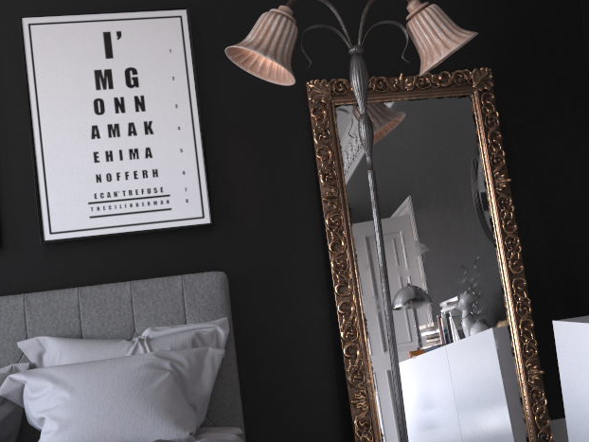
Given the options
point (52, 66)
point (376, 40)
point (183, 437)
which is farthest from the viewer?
point (376, 40)

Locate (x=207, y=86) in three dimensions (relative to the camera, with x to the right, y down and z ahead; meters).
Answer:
(-0.42, -0.66, 4.17)

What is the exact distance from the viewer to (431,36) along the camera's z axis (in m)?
3.58

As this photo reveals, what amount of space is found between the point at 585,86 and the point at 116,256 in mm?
2607

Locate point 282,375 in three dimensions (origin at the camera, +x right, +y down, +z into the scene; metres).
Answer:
(-0.06, 0.75, 4.10)

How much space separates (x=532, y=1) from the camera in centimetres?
445

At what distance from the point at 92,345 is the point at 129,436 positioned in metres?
0.61

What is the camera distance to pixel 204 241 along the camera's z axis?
4109mm

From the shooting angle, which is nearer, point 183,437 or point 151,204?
point 183,437

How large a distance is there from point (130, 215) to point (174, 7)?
103 cm

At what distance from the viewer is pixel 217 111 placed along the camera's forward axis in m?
4.17

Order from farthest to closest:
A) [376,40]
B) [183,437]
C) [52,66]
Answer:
[376,40] → [52,66] → [183,437]

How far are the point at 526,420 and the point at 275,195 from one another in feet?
5.45

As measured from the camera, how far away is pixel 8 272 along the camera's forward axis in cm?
397

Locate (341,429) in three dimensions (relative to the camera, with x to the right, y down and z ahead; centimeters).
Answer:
(23, 102, 412)

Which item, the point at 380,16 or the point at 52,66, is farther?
the point at 380,16

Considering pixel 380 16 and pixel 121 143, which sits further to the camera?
pixel 380 16

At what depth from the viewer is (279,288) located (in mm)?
4138

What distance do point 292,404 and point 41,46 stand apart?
2.07 metres

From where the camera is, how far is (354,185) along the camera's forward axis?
4158 millimetres

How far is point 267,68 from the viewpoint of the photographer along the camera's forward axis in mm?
3650

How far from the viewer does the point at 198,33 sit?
4190 millimetres

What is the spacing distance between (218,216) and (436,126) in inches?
47.1
